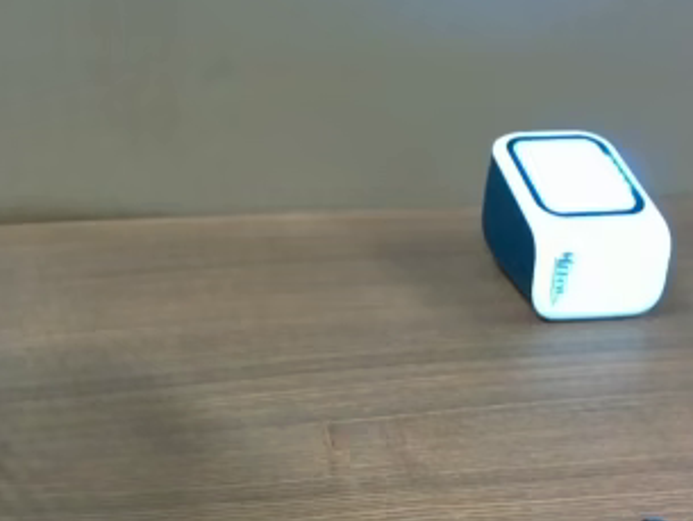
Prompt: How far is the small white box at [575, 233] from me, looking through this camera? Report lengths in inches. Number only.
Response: 17.7

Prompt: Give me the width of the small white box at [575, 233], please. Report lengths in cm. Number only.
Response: 12.1

